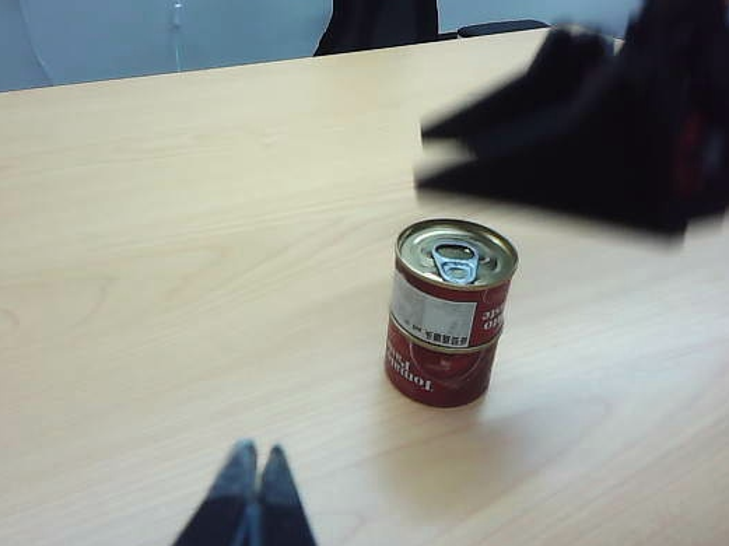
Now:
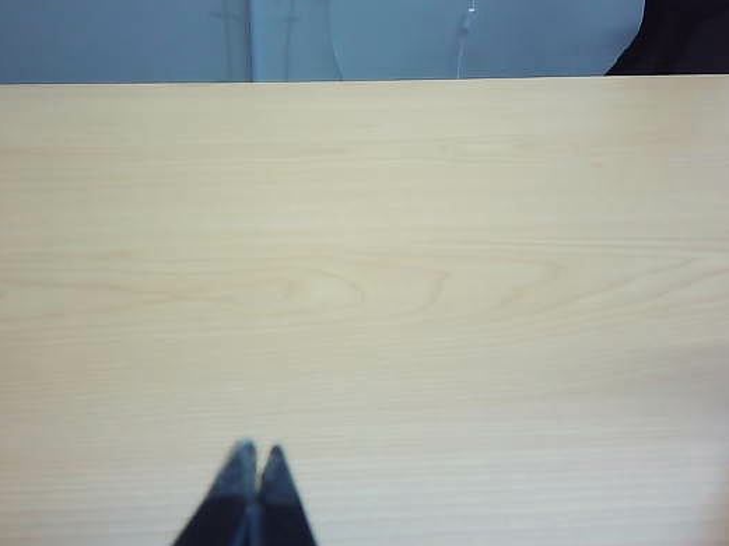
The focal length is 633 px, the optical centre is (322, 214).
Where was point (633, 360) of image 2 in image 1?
[286, 321]
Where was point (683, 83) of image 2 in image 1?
[345, 61]
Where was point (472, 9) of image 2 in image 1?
[178, 4]
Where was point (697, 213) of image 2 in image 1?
[348, 176]
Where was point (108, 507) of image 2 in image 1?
out of view
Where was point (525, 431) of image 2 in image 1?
[181, 417]
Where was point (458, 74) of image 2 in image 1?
[178, 71]
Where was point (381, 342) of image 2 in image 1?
[35, 367]
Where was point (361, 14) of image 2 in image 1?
[61, 17]
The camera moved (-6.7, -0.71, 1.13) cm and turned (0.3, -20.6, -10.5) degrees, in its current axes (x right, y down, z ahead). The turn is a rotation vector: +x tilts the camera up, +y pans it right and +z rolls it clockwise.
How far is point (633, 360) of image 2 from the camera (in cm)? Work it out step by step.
Same point in image 1: (286, 321)
Lens distortion: small
With the camera's turn undone = (286, 321) rotated by (-0.3, 20.6, 10.5) degrees = (498, 342)
Parallax in x = 498 - 633 = -135 px
Pixels from centre = 498 - 322 = 176 px
Depth = (focal length * move right - pixels from centre * move ahead) / parallax = (633 * (-6.7) - 176 * 1.13) / (-135) = (-4241.1 - 198.88) / (-135) = -4439.98 / (-135) = 32.9 cm
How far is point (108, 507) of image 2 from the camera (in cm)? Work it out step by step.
Same point in image 1: out of view, so can't triangulate
Depth ~ 26.1 cm
